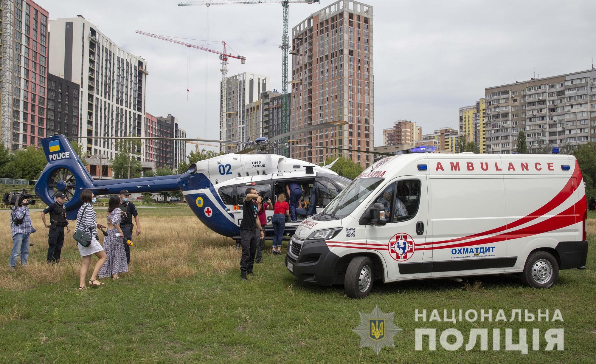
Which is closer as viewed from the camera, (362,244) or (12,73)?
(362,244)

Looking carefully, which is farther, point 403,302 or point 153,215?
point 153,215

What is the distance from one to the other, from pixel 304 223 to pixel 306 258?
992 millimetres

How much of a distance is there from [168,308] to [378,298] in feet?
11.2

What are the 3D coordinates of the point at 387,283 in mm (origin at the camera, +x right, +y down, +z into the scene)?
(1673, 1893, 7066)

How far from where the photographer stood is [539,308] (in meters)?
5.84

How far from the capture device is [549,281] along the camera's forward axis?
23.4 ft

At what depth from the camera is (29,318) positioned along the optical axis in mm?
5625

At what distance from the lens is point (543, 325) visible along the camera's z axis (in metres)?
5.22

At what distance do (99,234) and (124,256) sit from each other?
25.2ft

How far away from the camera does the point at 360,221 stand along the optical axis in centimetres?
655

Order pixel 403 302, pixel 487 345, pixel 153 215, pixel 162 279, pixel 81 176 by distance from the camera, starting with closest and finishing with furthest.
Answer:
pixel 487 345, pixel 403 302, pixel 162 279, pixel 81 176, pixel 153 215

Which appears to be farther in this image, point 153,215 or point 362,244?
point 153,215

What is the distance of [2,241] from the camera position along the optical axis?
13000 millimetres

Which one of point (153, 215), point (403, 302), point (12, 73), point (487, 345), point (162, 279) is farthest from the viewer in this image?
point (12, 73)

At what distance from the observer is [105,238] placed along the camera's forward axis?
866 cm

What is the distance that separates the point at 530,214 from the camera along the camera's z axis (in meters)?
7.12

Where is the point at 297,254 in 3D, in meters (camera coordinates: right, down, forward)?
(-0.01, 1.32, 6.88)

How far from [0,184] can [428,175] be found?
2410 inches

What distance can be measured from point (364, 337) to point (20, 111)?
306 ft

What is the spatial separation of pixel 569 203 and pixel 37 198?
5768cm

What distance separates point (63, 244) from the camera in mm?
10164

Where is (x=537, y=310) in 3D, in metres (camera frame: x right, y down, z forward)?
(3.66, 1.96, 5.78)
